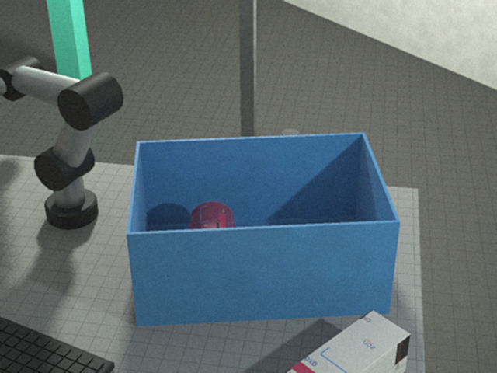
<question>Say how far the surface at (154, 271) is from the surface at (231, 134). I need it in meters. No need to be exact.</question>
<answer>approx 2.3 metres</answer>
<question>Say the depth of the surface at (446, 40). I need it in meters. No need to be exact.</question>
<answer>About 3.9 metres from the camera.</answer>
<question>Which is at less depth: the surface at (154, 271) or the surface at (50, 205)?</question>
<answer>That would be the surface at (154, 271).</answer>
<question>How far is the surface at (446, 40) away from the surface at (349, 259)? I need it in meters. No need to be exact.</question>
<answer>3.0 metres</answer>
